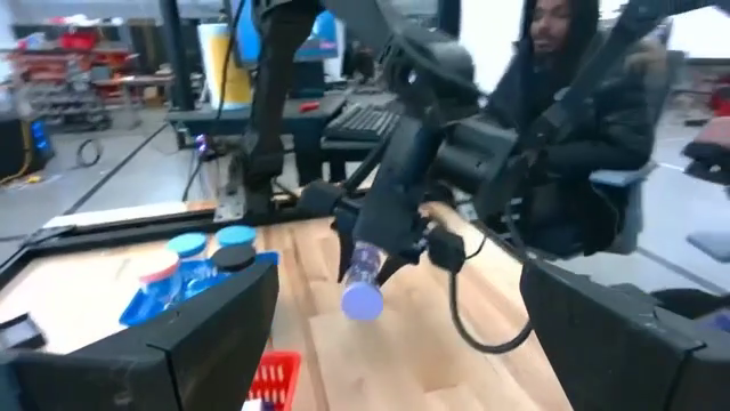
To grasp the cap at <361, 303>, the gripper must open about 4 cm.
